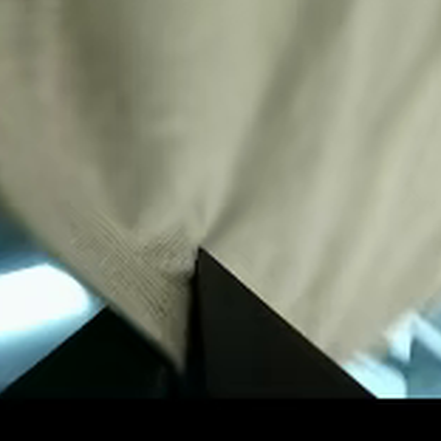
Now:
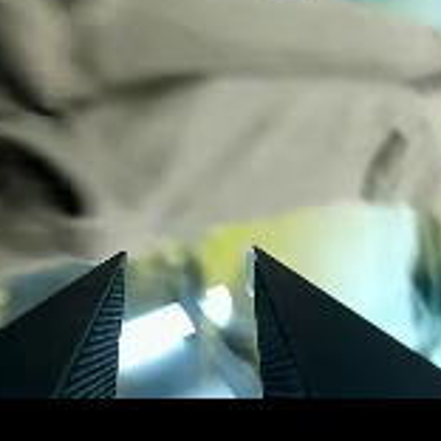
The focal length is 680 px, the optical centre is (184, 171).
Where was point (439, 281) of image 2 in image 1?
out of view
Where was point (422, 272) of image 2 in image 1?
out of view
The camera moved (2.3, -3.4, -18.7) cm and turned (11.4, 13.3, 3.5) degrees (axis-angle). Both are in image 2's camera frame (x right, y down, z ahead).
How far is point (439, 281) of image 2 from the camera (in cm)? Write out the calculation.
Match in image 1: out of view, so can't triangulate
Depth by eye ≈ 103.8 cm
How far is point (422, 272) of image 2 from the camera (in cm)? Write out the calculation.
Match in image 1: out of view, so can't triangulate
Depth by eye ≈ 97.6 cm
